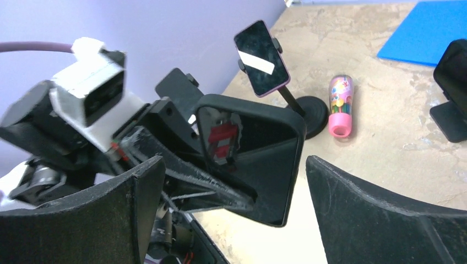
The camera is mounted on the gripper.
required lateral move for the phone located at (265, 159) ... right
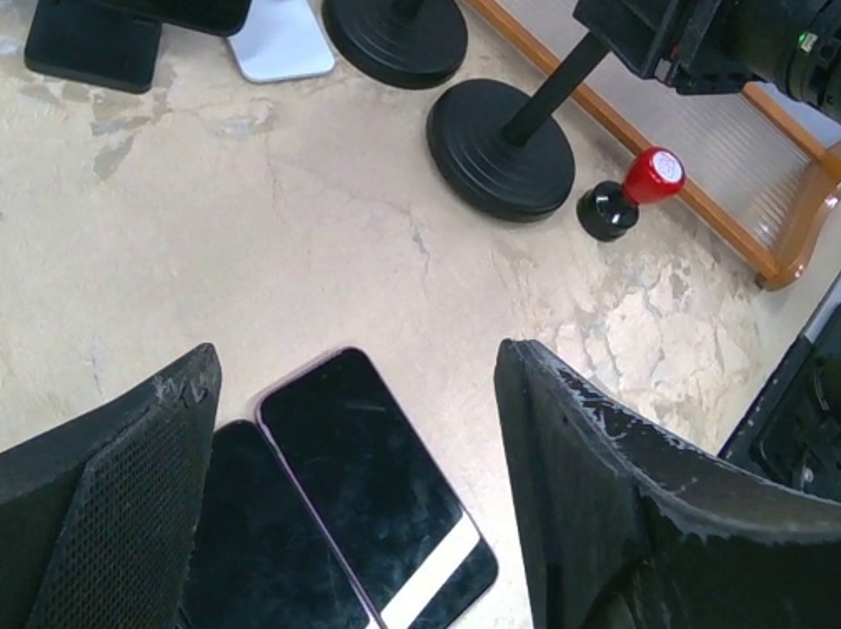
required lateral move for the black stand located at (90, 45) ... left
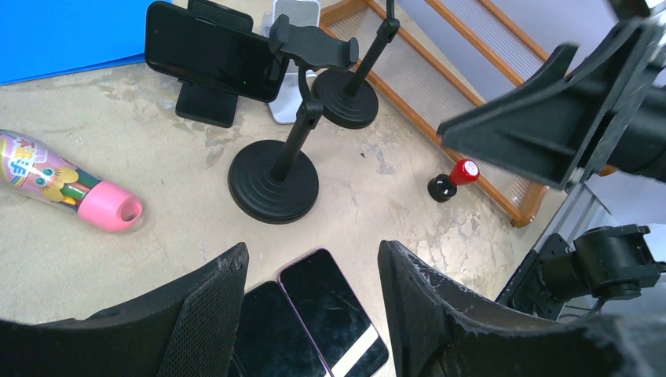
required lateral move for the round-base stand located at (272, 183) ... left
